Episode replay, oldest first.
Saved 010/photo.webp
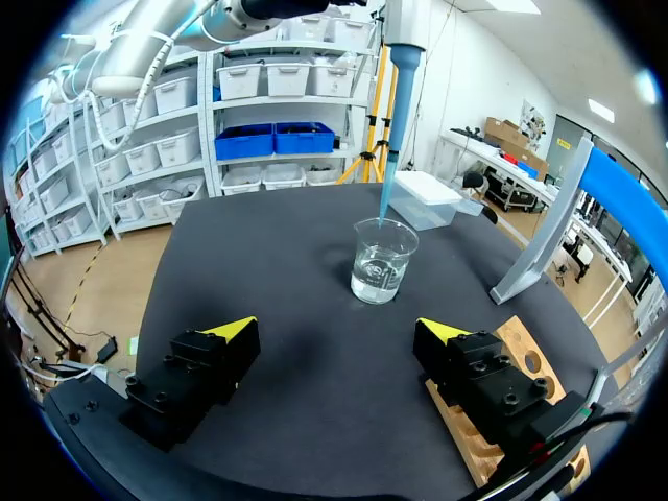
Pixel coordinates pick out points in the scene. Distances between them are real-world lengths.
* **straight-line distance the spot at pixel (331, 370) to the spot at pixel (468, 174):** 175 centimeters
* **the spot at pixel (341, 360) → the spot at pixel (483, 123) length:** 348 centimeters
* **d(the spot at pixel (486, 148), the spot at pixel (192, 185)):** 257 centimeters
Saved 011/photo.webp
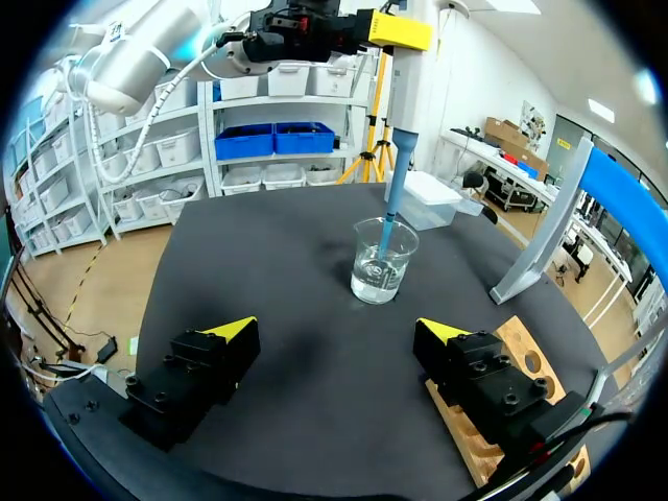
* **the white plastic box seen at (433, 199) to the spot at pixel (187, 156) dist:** 165 centimeters
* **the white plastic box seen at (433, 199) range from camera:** 35 centimeters
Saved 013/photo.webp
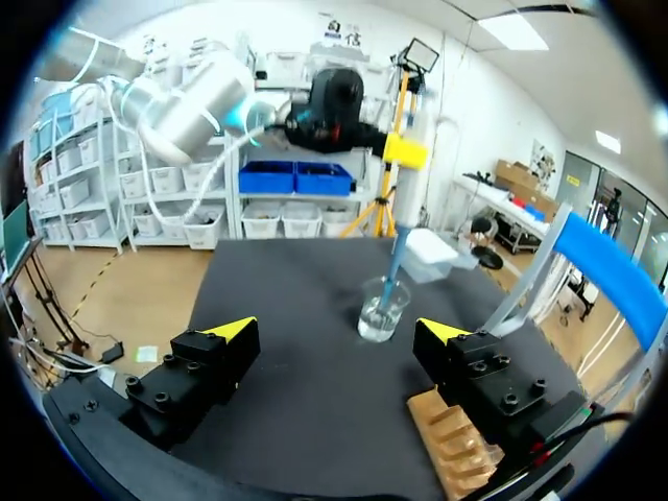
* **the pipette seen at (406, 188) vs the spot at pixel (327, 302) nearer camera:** The pipette seen at (406, 188)
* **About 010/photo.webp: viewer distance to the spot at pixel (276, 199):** 43 centimeters
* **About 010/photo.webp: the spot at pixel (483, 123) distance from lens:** 230 centimeters
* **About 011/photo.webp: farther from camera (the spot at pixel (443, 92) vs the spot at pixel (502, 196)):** The spot at pixel (502, 196)
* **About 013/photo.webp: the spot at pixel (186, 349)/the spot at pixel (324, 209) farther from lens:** The spot at pixel (324, 209)
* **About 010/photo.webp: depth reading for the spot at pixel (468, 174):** 144 centimeters
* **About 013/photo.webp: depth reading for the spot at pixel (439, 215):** 270 centimeters
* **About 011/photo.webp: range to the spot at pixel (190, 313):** 21 centimeters
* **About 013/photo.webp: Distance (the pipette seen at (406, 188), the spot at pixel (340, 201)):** 200 centimeters
